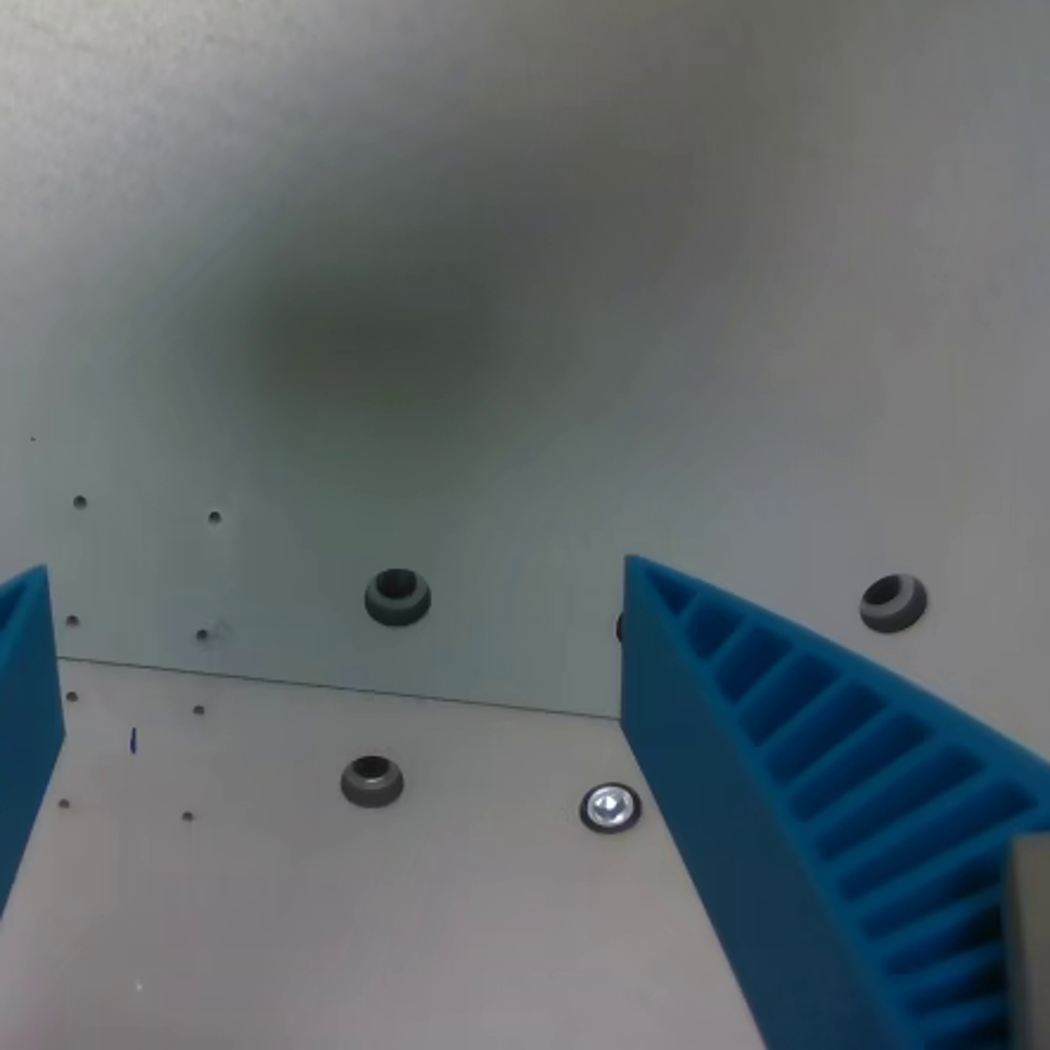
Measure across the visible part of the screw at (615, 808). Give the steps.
Real size ≈ 1.4 cm
Edges: (581, 808), (641, 808)
Size in pixels = 641 − 581 = 60 px
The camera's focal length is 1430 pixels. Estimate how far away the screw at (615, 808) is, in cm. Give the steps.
Distance = focal length × real size / size in pixels = 1430 × 1.4 / 60 = 33.4 cm
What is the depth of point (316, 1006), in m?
0.355
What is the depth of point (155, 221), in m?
0.275
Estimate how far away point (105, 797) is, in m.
0.330
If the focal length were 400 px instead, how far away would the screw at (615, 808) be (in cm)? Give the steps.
Distance = focal length × real size / size in pixels = 400 × 1.4 / 60 = 9.3 cm
